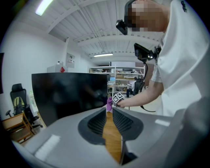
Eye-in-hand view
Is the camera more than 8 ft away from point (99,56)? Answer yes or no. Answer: yes
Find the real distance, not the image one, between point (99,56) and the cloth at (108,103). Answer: 11.9 ft
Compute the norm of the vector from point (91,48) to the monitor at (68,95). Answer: 10.1 ft
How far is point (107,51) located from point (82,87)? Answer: 10.7 ft
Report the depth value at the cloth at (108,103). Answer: 1.9 ft
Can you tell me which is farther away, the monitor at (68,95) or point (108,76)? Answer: point (108,76)
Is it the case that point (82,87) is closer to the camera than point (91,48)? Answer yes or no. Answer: yes
